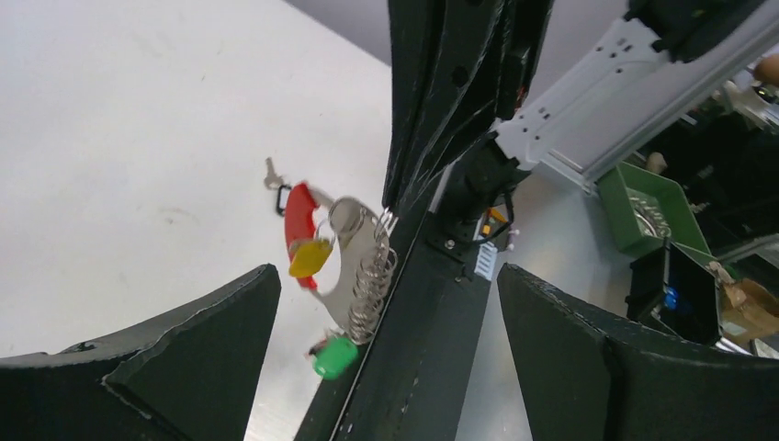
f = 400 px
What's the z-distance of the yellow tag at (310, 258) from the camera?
255 mm.

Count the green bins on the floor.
There is one green bin on the floor.

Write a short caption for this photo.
Gripper above keys at a table's edge

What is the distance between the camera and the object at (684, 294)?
735 mm.

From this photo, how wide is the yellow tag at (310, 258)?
21 mm.

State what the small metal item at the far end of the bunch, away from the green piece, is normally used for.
It is a key, normally used for opening and closing a lock.

